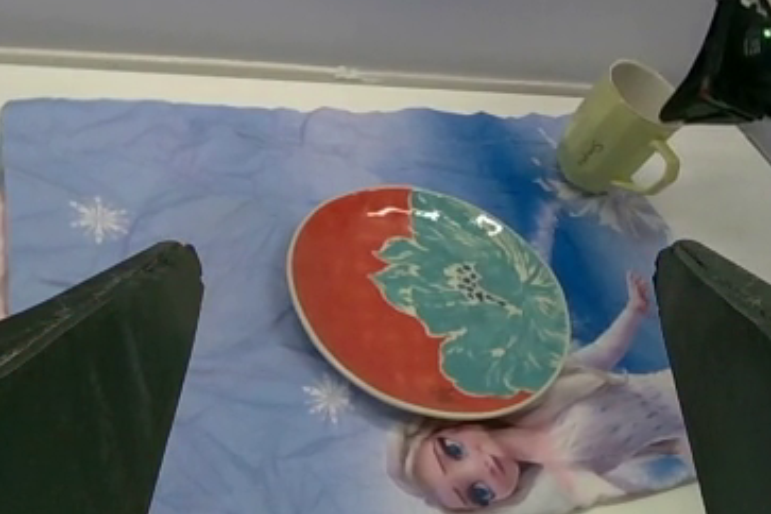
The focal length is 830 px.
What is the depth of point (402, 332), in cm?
57.9
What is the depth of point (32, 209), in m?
0.55
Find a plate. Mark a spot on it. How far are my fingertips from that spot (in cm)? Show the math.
Where the fingertips would meet: pixel (427, 251), depth ≈ 14.9 cm
Plate: pixel (427, 302), depth ≈ 60.9 cm
Ahead = object depth − fingertip depth = 60.9 − 14.9 = 46.0 cm
Right of the fingertips ≈ -1.8 cm
Down from the fingertips ≈ 8.7 cm
Total distance = √(ahead² + right² + down²) = √(46.0² + (-1.8)² + 8.7²) = 46.9 cm
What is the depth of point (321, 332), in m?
0.54
